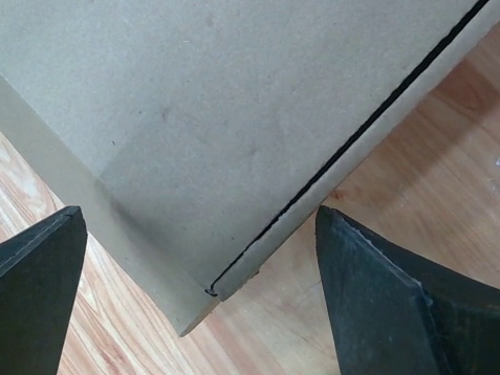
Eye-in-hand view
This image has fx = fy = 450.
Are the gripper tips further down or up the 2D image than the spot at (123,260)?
Up.

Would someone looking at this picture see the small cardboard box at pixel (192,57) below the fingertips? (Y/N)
N.

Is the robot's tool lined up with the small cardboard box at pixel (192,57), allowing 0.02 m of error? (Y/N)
N.

